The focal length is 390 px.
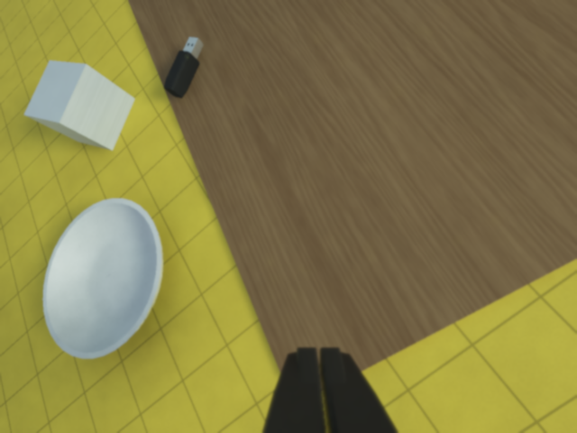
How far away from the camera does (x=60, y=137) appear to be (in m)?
0.31

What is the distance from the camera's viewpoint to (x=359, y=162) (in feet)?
0.64

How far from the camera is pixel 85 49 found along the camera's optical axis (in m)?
0.33

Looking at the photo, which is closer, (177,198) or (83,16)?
(177,198)

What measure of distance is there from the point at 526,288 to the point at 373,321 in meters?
0.06

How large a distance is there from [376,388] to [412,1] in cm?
19.4

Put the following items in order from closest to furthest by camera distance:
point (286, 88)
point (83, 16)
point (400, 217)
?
1. point (400, 217)
2. point (286, 88)
3. point (83, 16)

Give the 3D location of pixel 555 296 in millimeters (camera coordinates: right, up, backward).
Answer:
(102, -30, -148)

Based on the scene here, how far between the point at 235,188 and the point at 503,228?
0.442 feet

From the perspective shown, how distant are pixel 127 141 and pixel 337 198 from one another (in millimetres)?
165

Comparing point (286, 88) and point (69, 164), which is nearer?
point (286, 88)

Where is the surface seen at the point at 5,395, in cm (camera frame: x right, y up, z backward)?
(-18.5, -11.7, -25.5)

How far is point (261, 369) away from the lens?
0.618 feet

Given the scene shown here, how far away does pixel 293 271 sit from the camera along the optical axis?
19.3 centimetres

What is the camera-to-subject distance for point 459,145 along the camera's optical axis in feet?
0.58

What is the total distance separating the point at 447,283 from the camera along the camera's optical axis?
16.3 centimetres

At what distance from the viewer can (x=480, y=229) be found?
16.3 cm
